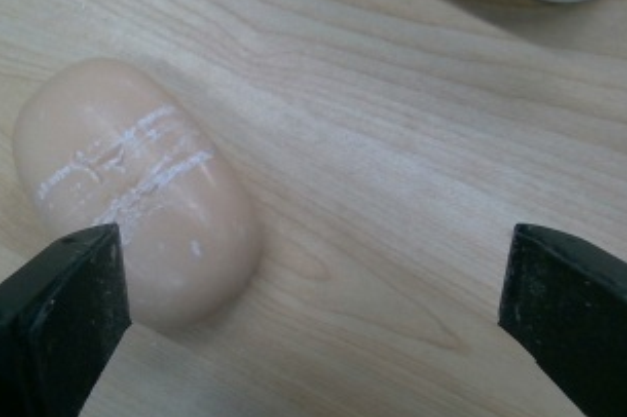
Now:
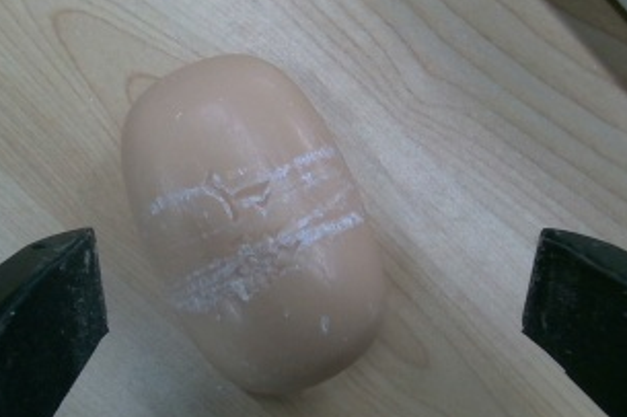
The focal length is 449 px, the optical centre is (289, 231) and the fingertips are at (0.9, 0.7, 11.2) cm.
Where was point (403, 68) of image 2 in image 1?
[237, 33]
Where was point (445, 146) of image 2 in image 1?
[289, 85]
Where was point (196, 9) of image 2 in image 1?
[61, 40]
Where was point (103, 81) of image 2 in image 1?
[3, 117]
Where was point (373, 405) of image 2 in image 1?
[289, 325]
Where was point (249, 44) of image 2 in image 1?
[110, 54]
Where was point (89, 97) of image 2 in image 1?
out of view
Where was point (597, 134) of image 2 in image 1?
[418, 35]
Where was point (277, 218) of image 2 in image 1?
[134, 172]
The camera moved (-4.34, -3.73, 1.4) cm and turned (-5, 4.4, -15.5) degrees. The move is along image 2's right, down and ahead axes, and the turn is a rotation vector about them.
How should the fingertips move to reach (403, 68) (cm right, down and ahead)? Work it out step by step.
Same point in image 1: (237, 33)
Lens distortion: small
Corrected for the turn = (237, 33) rotated by (5, -4.4, 15.5) degrees = (262, -29)
Shift in x = 262 - 403 = -141 px
Pixels from centre = 262 - 289 = -27 px
Depth = (focal length * move right - pixels from centre * move ahead) / shift = (449 * (-4.34) - (-27) * 1.4) / (-141) = (-1948.66 - (-37.8)) / (-141) = -1910.86 / (-141) = 13.6 cm
Right of the camera = (x - centre x) * depth / focal length = (403 - 289) * 13.6 / 449 = 3.5 cm
Down from the camera = (y - centre y) * depth / focal length = (68 - 231) * 13.6 / 449 = -4.9 cm
From the fingertips = (right, down, depth) - fingertips = (3.5, -4.9, 13.6) - (0.9, 0.7, 11.2) = (2.6, -5.6, 2.4) cm
If I closed now, would that point be between the fingertips? no
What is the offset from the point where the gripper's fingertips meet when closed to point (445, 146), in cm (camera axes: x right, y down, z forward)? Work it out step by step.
Same point in image 1: (289, 85)
Lens distortion: small
Corrected for the turn = (289, 85) rotated by (5, -4.4, 15.5) degrees = (300, 42)
Shift in x = 300 - 445 = -145 px
Pixels from centre = 300 - 289 = 11 px
Depth = (focal length * move right - pixels from centre * move ahead) / shift = (449 * (-4.34) - 11 * 1.4) / (-145) = (-1948.66 - 15.4) / (-145) = -1964.06 / (-145) = 13.5 cm
Right of the camera = (x - centre x) * depth / focal length = (445 - 289) * 13.5 / 449 = 4.7 cm
Down from the camera = (y - centre y) * depth / focal length = (146 - 231) * 13.5 / 449 = -2.6 cm
From the fingertips = (right, down, depth) - fingertips = (4.7, -2.6, 13.5) - (0.9, 0.7, 11.2) = (3.8, -3.3, 2.3) cm
If I closed now, would that point be between the fingertips? no
